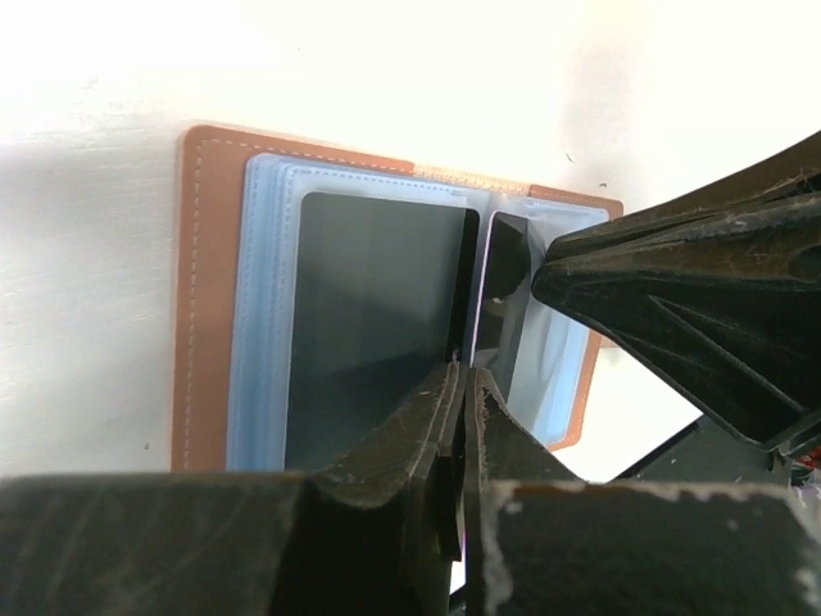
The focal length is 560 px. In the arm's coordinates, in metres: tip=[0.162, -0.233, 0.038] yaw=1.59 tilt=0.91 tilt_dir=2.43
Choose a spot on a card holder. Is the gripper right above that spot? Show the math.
Card holder: pixel (259, 179)
Going straight down, the gripper lands at: (416, 353)
Error right in the picture ≈ -0.041 m
Error up in the picture ≈ 0.052 m
Picture right, in the arm's axes = (cos(yaw), sin(yaw)) = (cos(1.59), sin(1.59)) = (-0.019, 1.000)
Picture up, in the arm's axes = (-sin(yaw), cos(yaw)) = (-1.000, -0.019)
Move = error right × picture right + error up × picture up = -0.041 × (-0.019, 1.000) + 0.052 × (-1.000, -0.019) = (-0.051, -0.042) m
New position = tip + move = (0.162, -0.233) + (-0.051, -0.042) = (0.111, -0.275) m
Length of the move = √((-0.051)² + (-0.042)²) = 0.066 m
Lined up (within 0.02 m)? 0.066 ≥ 0.02, so no
